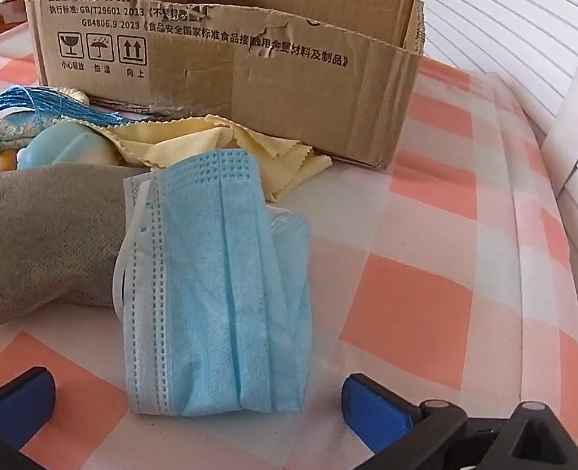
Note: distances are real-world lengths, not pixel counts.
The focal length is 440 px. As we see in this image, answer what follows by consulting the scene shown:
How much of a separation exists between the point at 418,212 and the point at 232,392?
0.158m

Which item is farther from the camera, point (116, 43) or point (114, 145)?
point (116, 43)

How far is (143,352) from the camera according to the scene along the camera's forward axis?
0.132 metres

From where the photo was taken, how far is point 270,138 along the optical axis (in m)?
0.249

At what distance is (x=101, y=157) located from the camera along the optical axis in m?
0.174

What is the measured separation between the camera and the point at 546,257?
0.785ft

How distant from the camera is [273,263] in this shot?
139 mm

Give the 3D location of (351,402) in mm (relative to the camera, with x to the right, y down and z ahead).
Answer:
(22, 53, 136)

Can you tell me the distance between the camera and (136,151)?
0.183 m

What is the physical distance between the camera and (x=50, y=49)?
0.257m

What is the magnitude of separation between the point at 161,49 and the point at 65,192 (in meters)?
0.128

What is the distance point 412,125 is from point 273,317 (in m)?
0.242

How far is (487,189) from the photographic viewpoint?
278 millimetres

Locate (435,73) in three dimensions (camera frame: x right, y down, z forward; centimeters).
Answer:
(16.0, -16.8, 43.0)

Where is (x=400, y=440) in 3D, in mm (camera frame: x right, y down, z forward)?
(23, 38, 76)

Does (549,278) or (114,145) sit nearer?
(114,145)

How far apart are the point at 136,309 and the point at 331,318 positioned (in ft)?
0.265

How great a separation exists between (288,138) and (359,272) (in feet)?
0.329

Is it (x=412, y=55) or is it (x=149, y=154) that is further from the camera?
(x=412, y=55)

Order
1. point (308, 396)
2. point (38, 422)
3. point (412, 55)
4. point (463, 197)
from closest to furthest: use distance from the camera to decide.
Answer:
point (38, 422)
point (308, 396)
point (412, 55)
point (463, 197)

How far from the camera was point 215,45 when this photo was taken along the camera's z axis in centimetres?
23.4

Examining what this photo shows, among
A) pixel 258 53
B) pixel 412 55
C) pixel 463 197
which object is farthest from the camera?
pixel 463 197

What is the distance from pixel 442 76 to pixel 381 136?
243 millimetres
